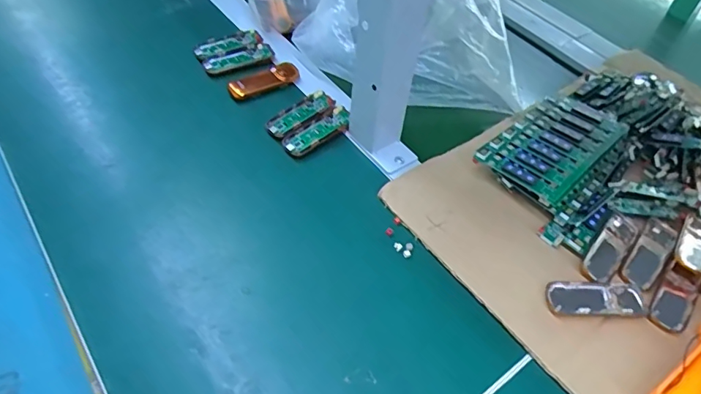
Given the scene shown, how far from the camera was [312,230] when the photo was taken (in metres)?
0.44

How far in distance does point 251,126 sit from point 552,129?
31.2 cm

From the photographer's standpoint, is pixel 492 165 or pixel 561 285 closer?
pixel 561 285

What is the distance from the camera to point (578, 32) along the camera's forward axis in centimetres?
66.8

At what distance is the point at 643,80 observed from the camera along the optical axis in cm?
57.5

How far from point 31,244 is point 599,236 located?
1.14m

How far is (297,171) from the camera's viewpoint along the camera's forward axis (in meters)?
0.49

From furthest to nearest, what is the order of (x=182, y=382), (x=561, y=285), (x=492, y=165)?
(x=492, y=165)
(x=561, y=285)
(x=182, y=382)

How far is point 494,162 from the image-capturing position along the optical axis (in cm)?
46.2

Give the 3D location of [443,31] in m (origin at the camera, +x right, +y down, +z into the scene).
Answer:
(0.108, -0.193, 0.568)

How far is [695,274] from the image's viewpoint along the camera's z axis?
1.370 ft

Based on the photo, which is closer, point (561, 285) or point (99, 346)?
point (99, 346)

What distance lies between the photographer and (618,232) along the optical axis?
1.457 ft

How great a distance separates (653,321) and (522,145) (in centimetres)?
19.1

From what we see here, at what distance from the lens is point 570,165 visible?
0.47 m

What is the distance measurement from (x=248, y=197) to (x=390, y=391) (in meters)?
0.21

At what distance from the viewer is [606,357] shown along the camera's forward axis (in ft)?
1.23

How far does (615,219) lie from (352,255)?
0.25m

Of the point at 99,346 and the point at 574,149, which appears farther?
the point at 574,149

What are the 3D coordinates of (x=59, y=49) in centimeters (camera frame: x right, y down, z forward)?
(-32.3, -16.4, 54.0)

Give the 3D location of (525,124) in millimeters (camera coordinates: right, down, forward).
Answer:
(181, -75, 504)

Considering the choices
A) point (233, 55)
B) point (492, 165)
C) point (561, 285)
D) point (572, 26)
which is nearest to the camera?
point (561, 285)

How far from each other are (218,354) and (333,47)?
0.35 meters
